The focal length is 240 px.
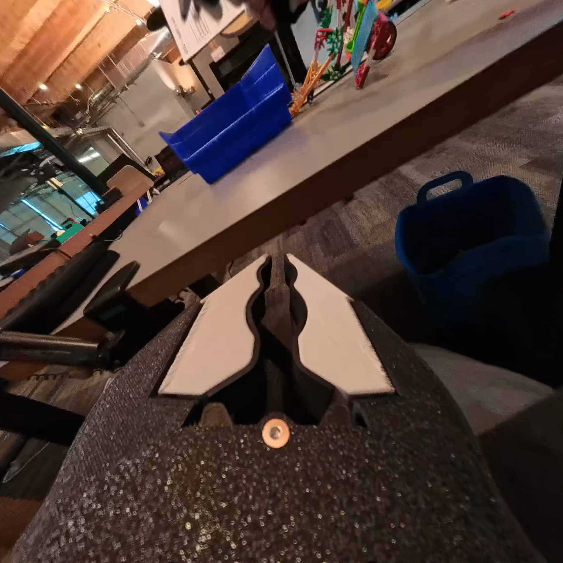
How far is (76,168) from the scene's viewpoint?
0.934 metres

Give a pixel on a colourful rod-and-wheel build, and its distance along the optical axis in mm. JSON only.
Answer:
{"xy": [356, 45], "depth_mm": 310}

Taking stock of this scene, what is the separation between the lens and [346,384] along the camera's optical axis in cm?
6.5

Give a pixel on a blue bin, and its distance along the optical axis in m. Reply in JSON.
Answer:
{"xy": [231, 137], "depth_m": 0.384}

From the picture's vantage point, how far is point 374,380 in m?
0.066

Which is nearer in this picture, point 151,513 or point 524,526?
point 151,513

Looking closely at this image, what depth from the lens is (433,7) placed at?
0.444m

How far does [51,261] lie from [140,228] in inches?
6.76

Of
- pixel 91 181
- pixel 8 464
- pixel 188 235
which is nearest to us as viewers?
pixel 188 235

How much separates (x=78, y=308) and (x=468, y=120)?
0.448 m

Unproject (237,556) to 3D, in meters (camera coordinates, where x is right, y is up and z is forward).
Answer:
(-0.007, -0.043, 0.036)

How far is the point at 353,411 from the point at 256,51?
1.626 meters

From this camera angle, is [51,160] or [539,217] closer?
[539,217]

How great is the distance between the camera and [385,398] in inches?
2.45

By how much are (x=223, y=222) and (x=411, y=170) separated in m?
1.771

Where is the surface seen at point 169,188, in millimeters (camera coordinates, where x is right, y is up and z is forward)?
(-390, 321, 818)

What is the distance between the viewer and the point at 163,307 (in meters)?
0.284

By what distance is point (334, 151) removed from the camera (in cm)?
20.1

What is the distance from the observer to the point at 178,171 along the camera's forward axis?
298.8 centimetres
